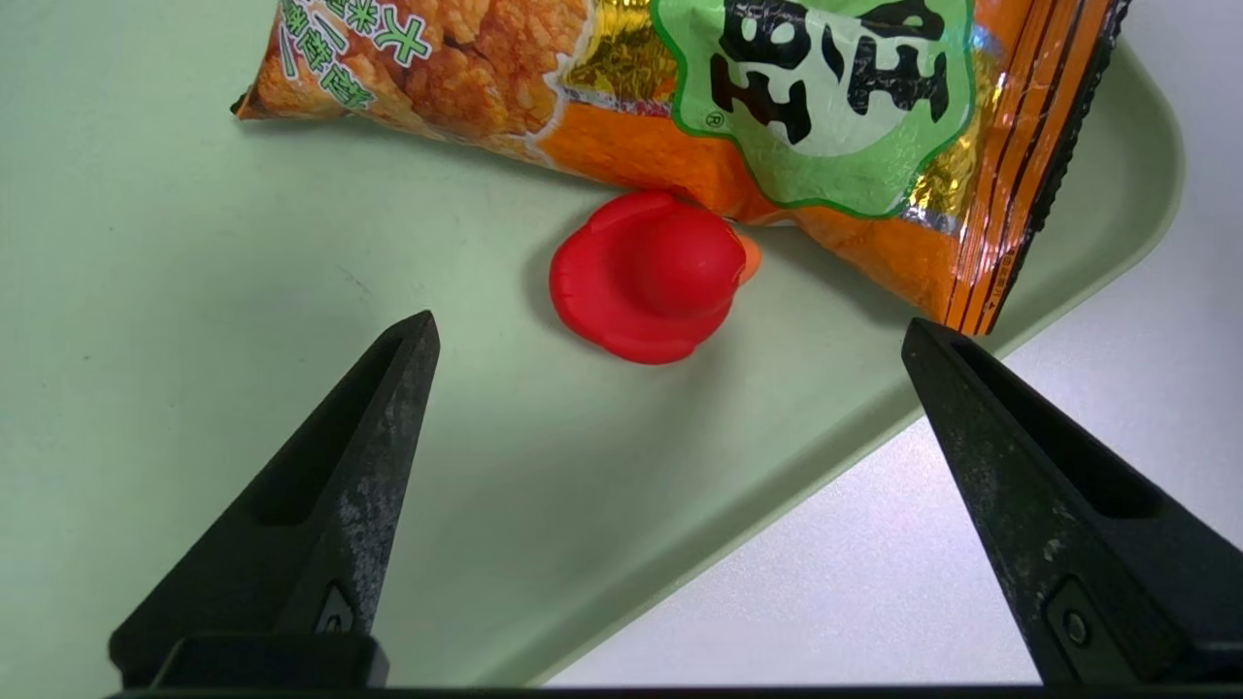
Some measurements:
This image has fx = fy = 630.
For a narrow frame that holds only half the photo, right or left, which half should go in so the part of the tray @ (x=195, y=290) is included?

Left.

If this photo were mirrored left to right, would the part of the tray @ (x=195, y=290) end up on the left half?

No.

